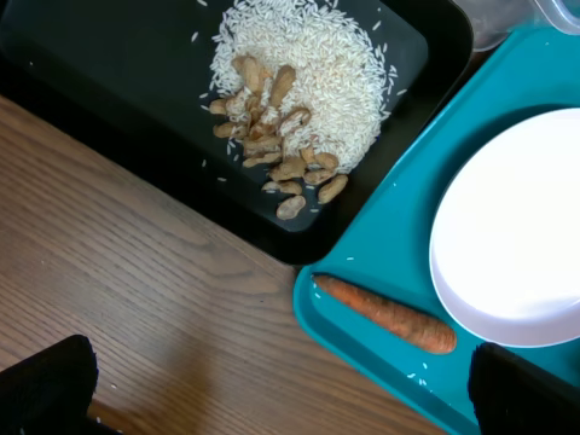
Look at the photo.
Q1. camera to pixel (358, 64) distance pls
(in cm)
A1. 26 cm

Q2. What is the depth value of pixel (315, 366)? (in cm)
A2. 34 cm

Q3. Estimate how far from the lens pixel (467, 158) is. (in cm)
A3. 29 cm

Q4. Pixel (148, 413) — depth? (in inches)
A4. 14 in

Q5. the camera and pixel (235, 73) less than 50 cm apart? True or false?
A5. true

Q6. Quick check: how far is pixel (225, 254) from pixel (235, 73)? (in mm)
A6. 133 mm

